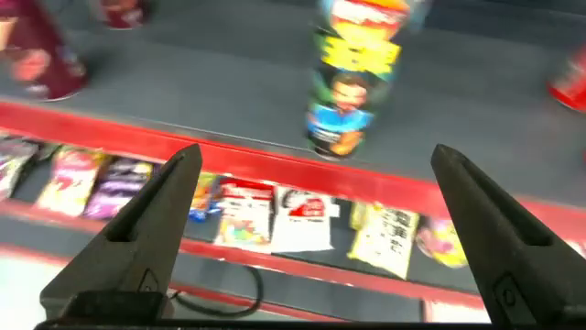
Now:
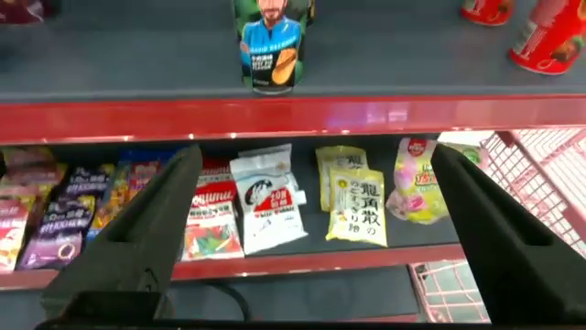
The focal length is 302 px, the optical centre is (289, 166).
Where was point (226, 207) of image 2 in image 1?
[264, 205]
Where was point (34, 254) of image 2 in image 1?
[98, 205]
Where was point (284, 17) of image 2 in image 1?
[359, 111]
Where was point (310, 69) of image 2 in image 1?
[370, 136]
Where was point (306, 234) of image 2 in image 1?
[331, 247]
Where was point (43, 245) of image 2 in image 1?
[106, 199]
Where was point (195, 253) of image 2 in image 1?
[228, 238]
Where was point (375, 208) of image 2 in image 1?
[404, 239]
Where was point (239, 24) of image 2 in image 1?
[312, 101]
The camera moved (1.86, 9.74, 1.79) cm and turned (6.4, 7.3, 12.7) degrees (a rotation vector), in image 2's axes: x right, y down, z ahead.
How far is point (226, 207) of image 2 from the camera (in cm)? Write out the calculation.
In image 1: (264, 205)
Lens distortion: small
With the camera's turn undone = (264, 205) rotated by (-6.4, -7.3, -12.7) degrees = (237, 250)
Parallax in y = 250 - 207 = 43 px
Pixels from centre = 250 - 166 = 84 px
Depth = (focal length * move down - pixels from centre * move ahead) / parallax = (302 * 9.74 - 84 * 1.79) / 43 = (2941.48 - 150.36) / 43 = 2791.12 / 43 = 64.9 cm
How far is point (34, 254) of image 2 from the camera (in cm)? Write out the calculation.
In image 1: (98, 205)
Lens distortion: small
With the camera's turn undone = (98, 205) rotated by (-6.4, -7.3, -12.7) degrees = (52, 297)
Parallax in y = 297 - 254 = 43 px
Pixels from centre = 297 - 166 = 131 px
Depth = (focal length * move down - pixels from centre * move ahead) / parallax = (302 * 9.74 - 131 * 1.79) / 43 = (2941.48 - 234.49) / 43 = 2706.99 / 43 = 63.0 cm
